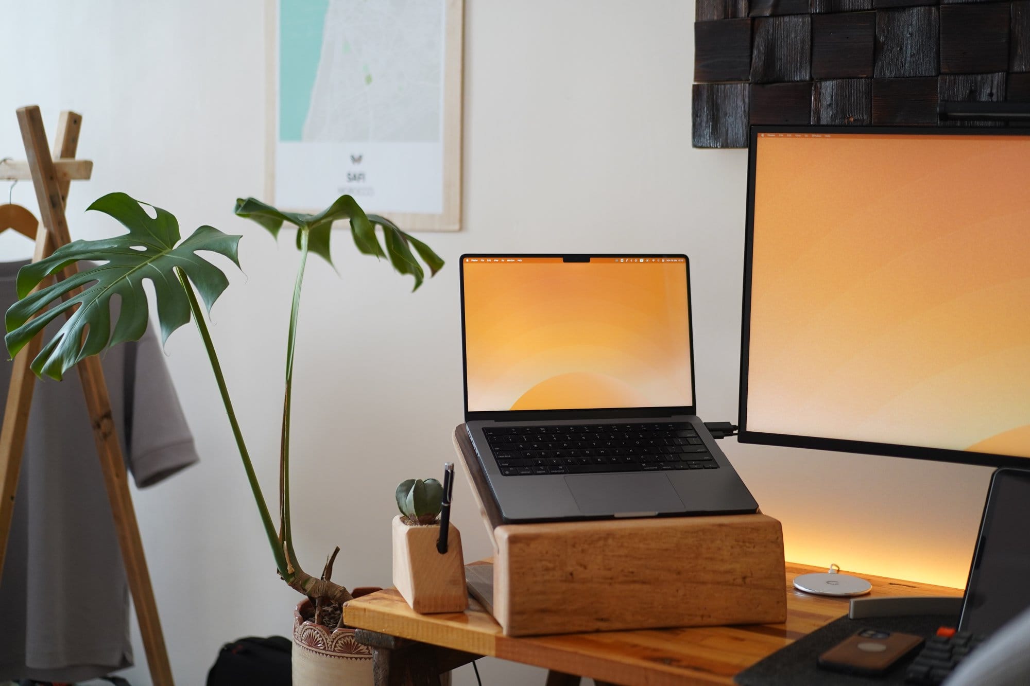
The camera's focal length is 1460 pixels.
hey which is further back, the terracotta plant pot at pixel (328, 652) or the grey desk mat
Reply in plain English.
Answer: In terms of distance to the camera, between the terracotta plant pot at pixel (328, 652) and the grey desk mat the larger belongs to the terracotta plant pot.
Find the distance between the wooden block stand at pixel (630, 569) and the camera. (Unit: metres) Reply in plain English.
Answer: The wooden block stand at pixel (630, 569) has a depth from the camera of 1.64 m.
please estimate depth for the laptop at pixel (587, 388)
(Unit: metres) Reply in plain English.
Answer: The distance between the lens and the laptop at pixel (587, 388) is 1.88 m.
What's the distance to the surface at (409, 1) from the camera position (metres)? Reply in plain English.
Answer: The range from the camera to the surface at (409, 1) is 2.42 m.
Which one is more distant from the lens: the smartphone at pixel (869, 652) or the surface at (661, 239)? Reply in plain English.
Answer: Of the two, the smartphone at pixel (869, 652) and the surface at (661, 239), the farther is the surface at (661, 239).
